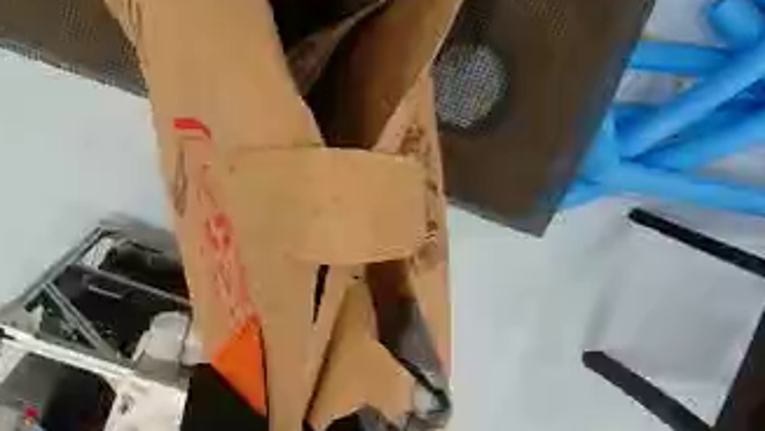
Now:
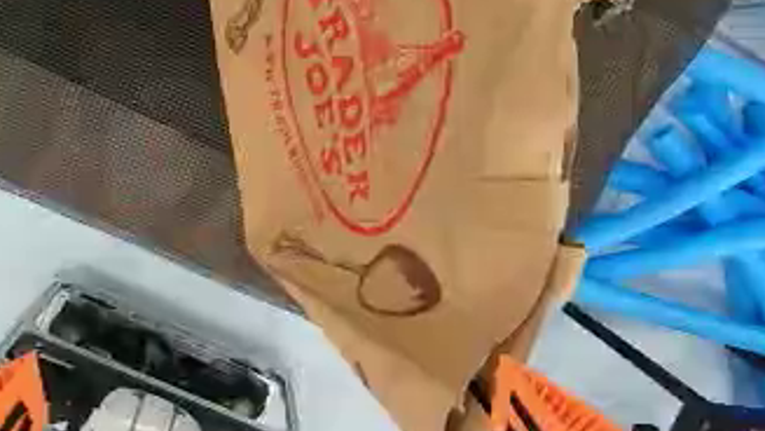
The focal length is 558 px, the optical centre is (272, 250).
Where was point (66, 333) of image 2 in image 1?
[114, 270]
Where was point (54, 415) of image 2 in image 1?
[106, 332]
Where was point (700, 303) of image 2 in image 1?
out of view
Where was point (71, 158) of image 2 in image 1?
[85, 10]
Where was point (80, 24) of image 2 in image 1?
out of view
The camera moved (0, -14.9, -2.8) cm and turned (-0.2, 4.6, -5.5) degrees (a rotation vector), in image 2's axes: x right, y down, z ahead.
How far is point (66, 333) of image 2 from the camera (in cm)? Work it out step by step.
In image 1: (114, 270)
Lens distortion: small
With the camera's turn undone = (114, 270) rotated by (0.2, -4.6, 5.5) degrees = (63, 251)
Shift in y = 251 - 333 = -82 px
Pixels from centre = 251 - 250 = 1 px
Depth = (focal length * move down - pixels from centre * move ahead) / shift = (558 * (-14.9) - 1 * (-2.8)) / (-82) = (-8314.2 - (-2.8)) / (-82) = -8311.4 / (-82) = 101.4 cm
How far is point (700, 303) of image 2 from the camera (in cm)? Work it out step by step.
In image 1: out of view, so can't triangulate
Estimated depth ≈ 129.2 cm
